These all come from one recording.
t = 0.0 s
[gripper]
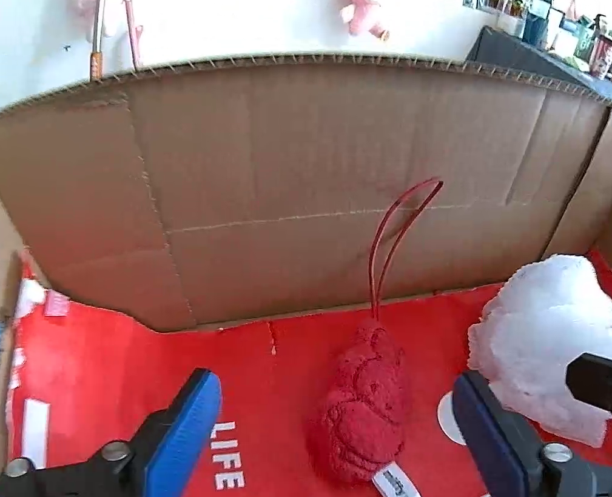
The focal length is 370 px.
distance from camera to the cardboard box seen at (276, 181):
0.139 m
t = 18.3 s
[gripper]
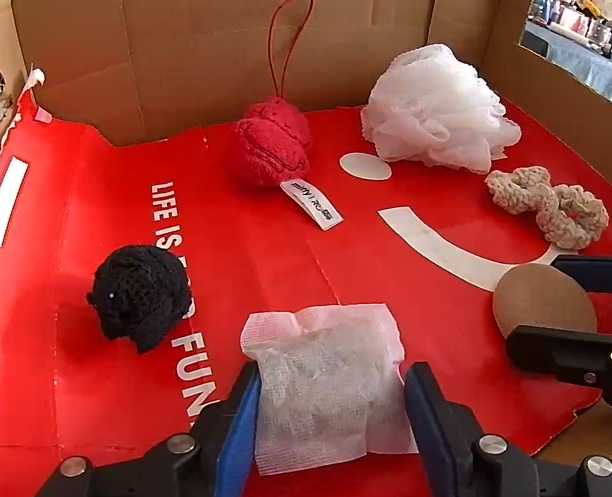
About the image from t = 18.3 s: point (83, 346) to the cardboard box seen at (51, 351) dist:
0.013 m
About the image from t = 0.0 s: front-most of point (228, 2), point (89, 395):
point (89, 395)
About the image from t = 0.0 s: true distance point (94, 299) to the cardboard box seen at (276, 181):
0.108 m
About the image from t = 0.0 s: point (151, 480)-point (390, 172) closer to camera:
point (151, 480)
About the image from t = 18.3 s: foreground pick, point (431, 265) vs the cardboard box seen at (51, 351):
the cardboard box seen at (51, 351)
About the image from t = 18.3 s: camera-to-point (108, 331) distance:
0.111 m
